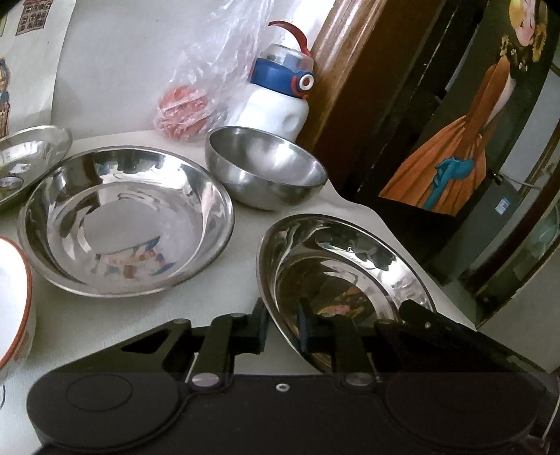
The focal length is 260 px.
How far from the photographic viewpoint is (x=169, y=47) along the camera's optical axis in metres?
0.24

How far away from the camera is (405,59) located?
0.38 m

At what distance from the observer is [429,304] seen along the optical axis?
0.18m

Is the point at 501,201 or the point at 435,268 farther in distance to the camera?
the point at 435,268

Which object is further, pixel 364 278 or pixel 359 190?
pixel 359 190

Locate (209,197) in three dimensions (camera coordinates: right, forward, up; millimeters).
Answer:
(-56, 198, 35)

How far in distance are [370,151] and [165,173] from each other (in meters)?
0.49

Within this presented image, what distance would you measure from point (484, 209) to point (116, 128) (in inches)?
61.31

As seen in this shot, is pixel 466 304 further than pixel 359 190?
Yes

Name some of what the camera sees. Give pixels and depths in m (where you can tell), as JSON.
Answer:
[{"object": "plastic bag", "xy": [200, 91], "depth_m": 0.257}, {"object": "round steel bowl", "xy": [266, 175]}, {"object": "shiny steel plate", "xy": [350, 266], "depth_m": 0.223}]

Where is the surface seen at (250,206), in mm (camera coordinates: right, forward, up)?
(-31, 255, 34)

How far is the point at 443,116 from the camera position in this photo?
1.730 ft

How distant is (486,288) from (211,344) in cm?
231.0

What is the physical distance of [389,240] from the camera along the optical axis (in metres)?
0.31

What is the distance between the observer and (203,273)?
17.7 centimetres

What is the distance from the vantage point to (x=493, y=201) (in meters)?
1.09

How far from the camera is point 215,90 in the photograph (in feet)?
0.84

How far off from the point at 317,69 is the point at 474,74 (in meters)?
0.51
